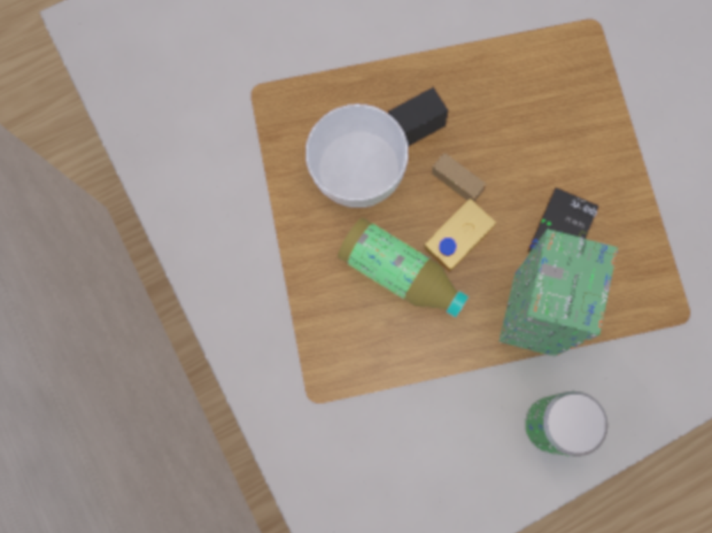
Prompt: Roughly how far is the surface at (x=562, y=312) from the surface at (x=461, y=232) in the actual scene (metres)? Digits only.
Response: 0.233

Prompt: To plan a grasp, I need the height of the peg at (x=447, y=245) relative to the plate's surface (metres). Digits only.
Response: 0.009

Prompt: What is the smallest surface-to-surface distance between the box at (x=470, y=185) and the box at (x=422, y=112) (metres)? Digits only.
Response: 0.038

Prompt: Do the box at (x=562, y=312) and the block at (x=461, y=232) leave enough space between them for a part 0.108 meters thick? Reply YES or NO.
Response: NO

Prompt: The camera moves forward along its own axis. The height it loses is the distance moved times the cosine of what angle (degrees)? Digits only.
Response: 13

